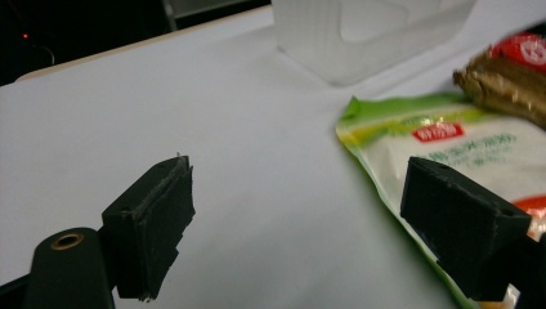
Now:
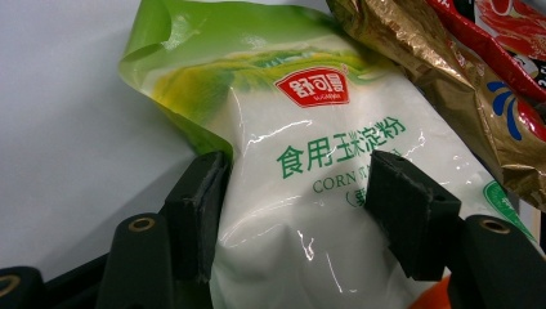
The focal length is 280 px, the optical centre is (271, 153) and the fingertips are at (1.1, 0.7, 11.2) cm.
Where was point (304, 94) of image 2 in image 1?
[425, 136]
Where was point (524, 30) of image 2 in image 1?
out of view
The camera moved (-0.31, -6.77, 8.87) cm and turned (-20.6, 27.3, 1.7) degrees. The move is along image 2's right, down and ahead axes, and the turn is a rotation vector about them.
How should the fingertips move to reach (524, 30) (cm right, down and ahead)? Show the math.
Match in image 1: out of view, so can't triangulate
Depth by eye ≈ 22.5 cm
Right of the camera ≈ 20.5 cm
Down from the camera ≈ -10.0 cm
From the fingertips = (right, down, depth) − fingertips = (20.5, -10.0, 22.5) − (1.1, 0.7, 11.2) = (19.4, -10.7, 11.3) cm
Between the fingers? no
